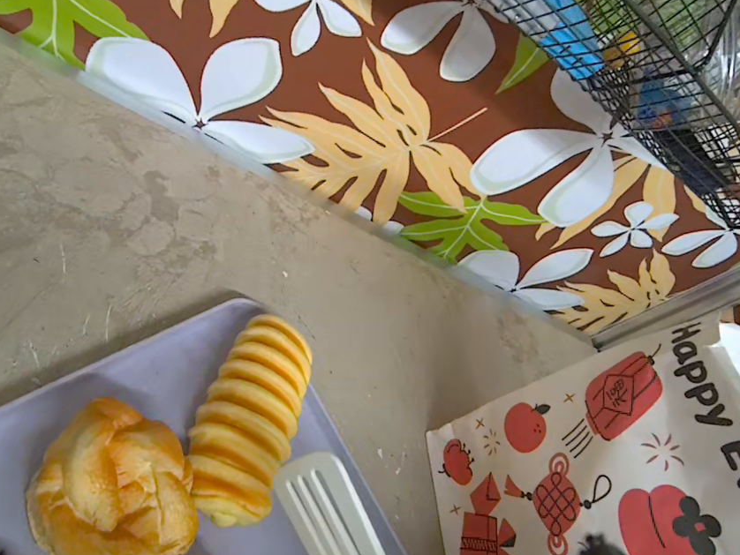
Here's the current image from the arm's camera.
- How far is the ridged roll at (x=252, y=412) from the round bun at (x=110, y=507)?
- 4.4 in
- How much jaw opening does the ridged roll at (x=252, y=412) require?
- 2.5 in
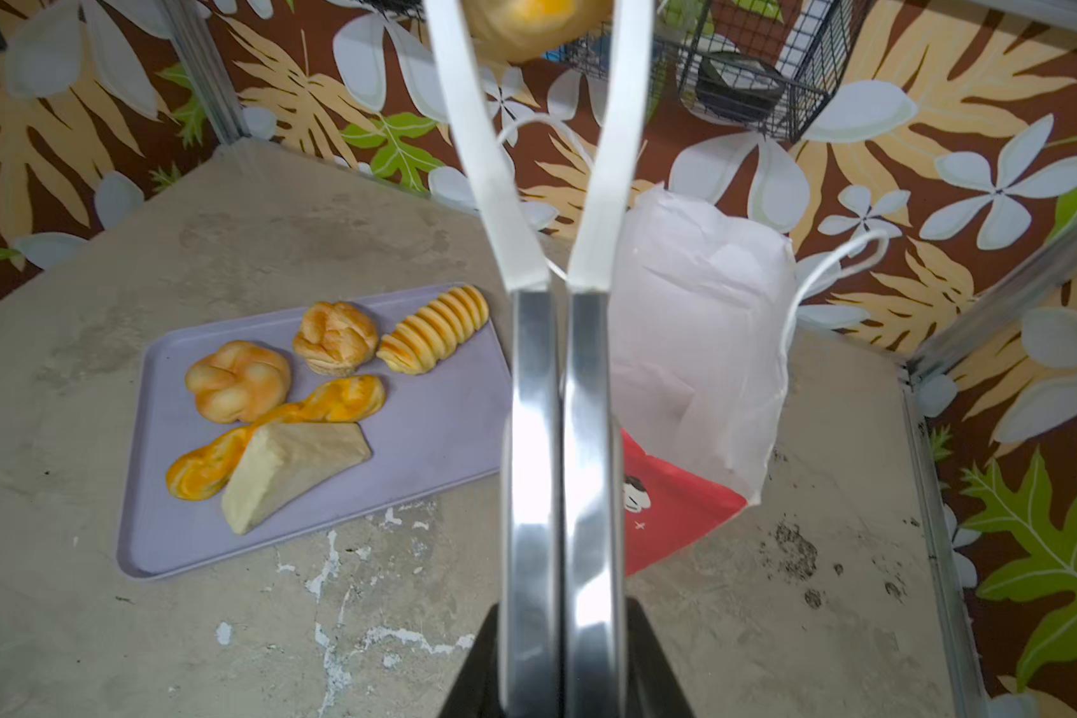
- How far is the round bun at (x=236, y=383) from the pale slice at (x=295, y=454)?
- 4.9 in
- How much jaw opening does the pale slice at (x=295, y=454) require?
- 2.7 in
